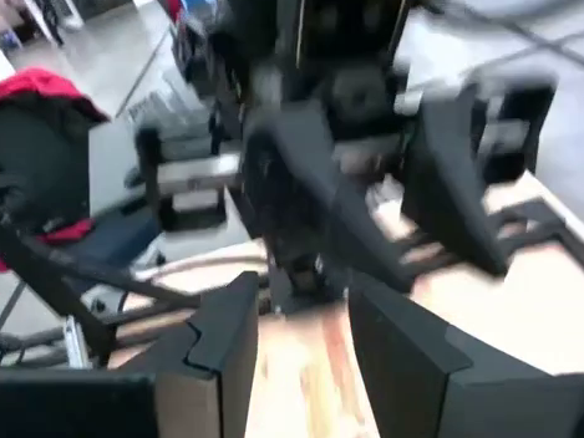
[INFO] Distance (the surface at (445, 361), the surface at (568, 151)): 238 centimeters
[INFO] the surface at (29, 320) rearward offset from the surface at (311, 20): 189 centimeters
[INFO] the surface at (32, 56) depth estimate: 454 centimeters
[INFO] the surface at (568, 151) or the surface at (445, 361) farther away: The surface at (568, 151)
